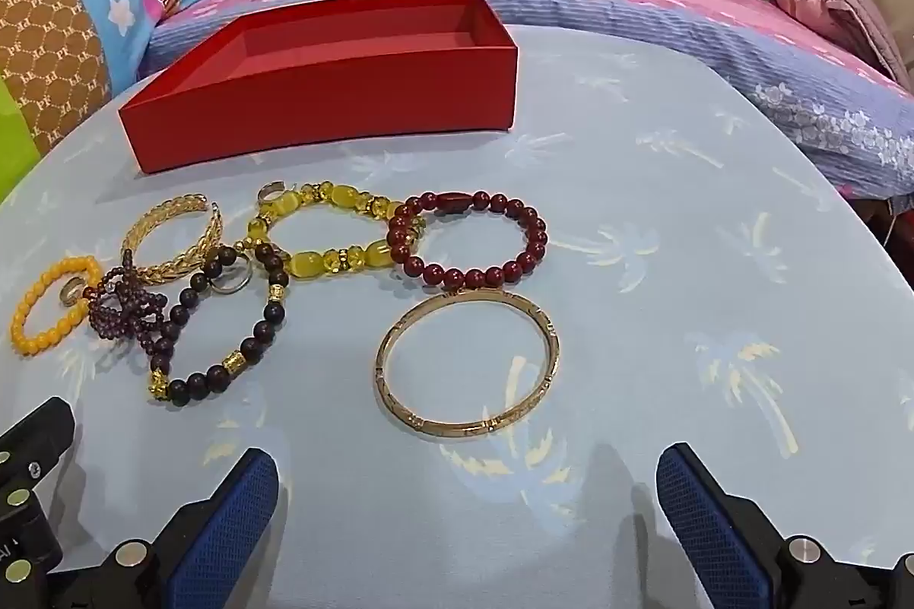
Question: What is the position of the gold cuff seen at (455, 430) in inches, measured from the camera along the axes x right, y down, z forward?
Answer: (-0.1, 1.3, 5.4)

